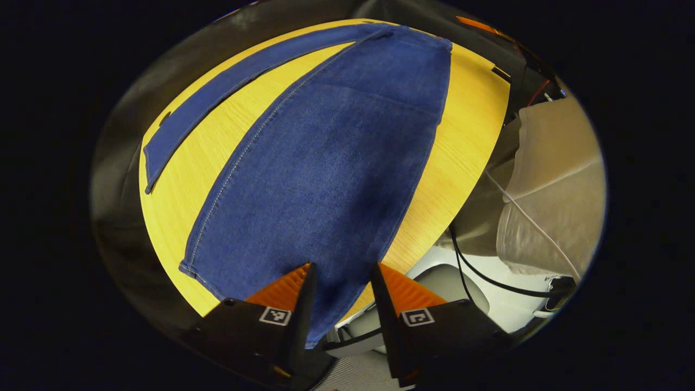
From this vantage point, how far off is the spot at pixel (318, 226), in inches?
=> 5.4 inches
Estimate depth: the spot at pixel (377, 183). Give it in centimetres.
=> 14.3 centimetres
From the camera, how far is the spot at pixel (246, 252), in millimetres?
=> 133 millimetres
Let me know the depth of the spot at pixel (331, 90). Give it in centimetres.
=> 16.2 centimetres
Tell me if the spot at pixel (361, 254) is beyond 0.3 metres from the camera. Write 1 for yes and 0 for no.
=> 0
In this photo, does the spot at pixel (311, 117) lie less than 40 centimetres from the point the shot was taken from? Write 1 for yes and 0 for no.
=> 1
